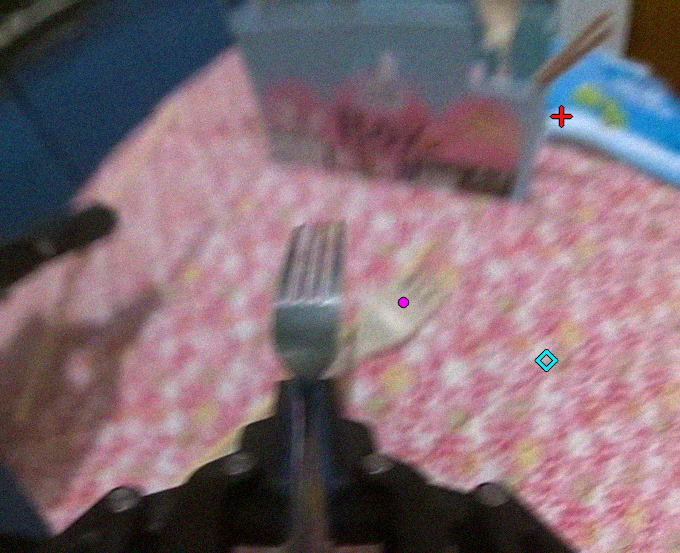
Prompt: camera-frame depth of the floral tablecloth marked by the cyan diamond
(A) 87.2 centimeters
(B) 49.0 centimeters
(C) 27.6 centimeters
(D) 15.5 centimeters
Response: (D) 15.5 centimeters

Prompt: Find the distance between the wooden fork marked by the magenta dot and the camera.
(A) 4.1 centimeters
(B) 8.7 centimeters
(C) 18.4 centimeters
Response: (C) 18.4 centimeters

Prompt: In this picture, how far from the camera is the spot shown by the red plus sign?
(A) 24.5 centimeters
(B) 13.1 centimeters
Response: (A) 24.5 centimeters

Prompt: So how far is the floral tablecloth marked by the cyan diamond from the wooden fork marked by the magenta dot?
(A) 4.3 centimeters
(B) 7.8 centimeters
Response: (B) 7.8 centimeters

